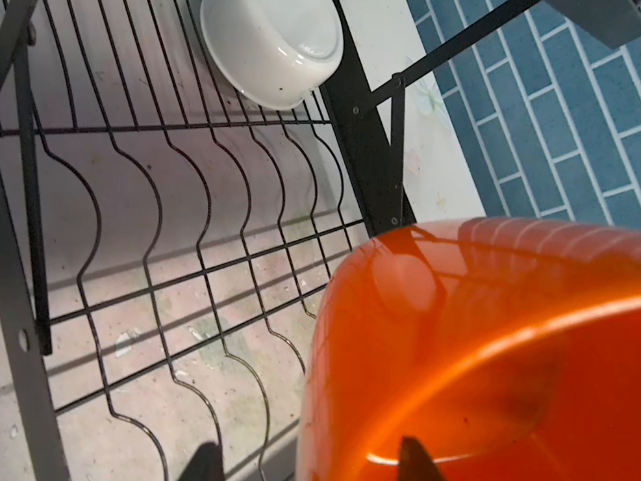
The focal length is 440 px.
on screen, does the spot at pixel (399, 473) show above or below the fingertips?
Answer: Below.
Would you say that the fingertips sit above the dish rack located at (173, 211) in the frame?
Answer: No.
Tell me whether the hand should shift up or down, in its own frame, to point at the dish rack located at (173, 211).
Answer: Down.
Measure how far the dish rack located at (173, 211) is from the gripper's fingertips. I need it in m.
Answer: About 0.207m.
